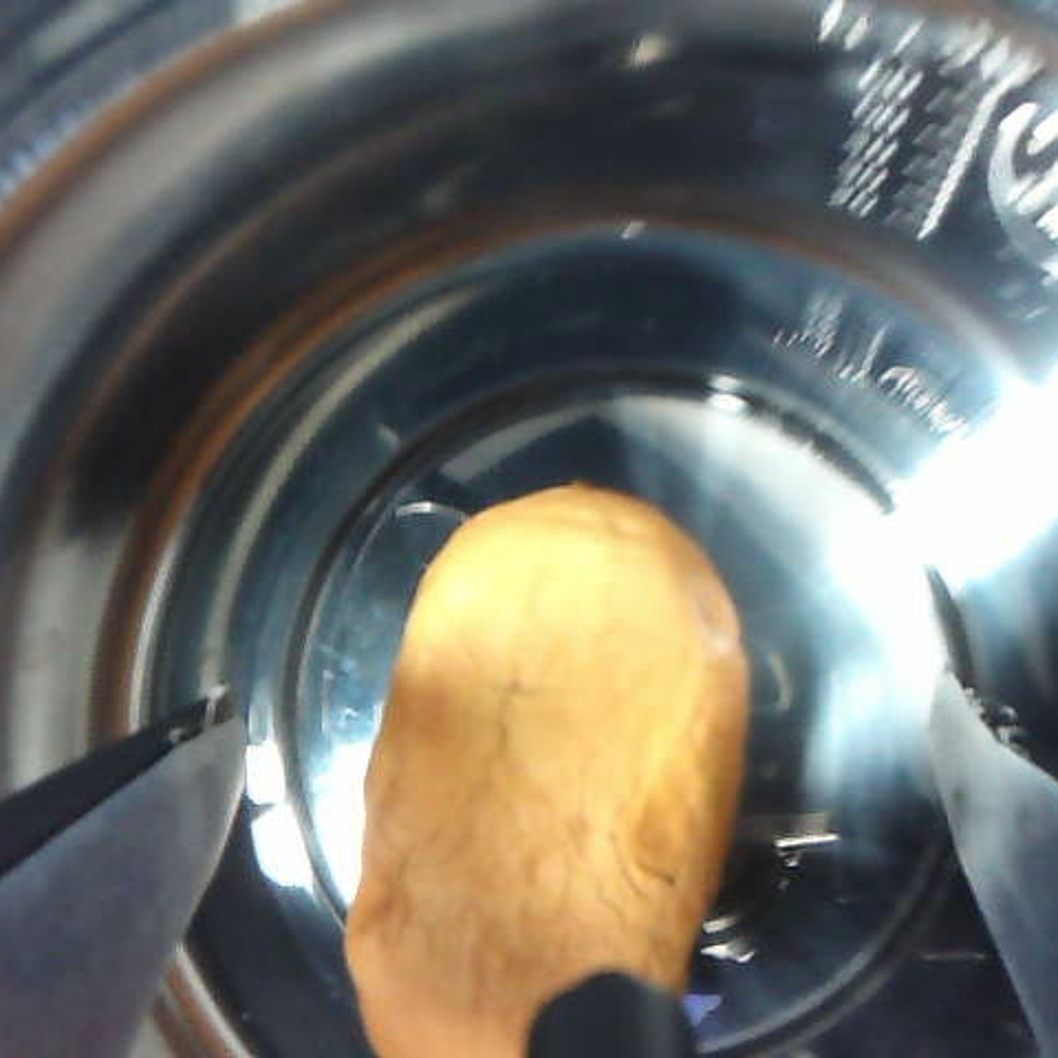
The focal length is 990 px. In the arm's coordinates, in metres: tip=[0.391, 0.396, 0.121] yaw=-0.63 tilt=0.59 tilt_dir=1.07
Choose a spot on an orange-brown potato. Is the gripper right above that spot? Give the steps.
Orange-brown potato: pixel (558, 752)
Where the gripper would land: (594, 717)
Offset right in the picture ≈ -0.004 m
Offset up in the picture ≈ -0.004 m
Picture right, in the arm's axes = (cos(yaw), sin(yaw)) = (cos(-0.63), sin(-0.63)) = (0.808, -0.589)
Picture up, in the arm's axes = (-sin(yaw), cos(yaw)) = (0.589, 0.808)
Move = offset right * picture right + offset up * picture up = -0.004 * (0.808, -0.589) + (-0.004) * (0.589, 0.808) = (-0.006, -0.001) m
Target = tip + move = (0.391, 0.396) + (-0.006, -0.001) = (0.385, 0.395) m
Length of the move = sqrt((-0.006)^2 + (-0.001)^2) = 0.006 m
Lined up (within 0.02 m)? 0.006 < 0.02, so yes
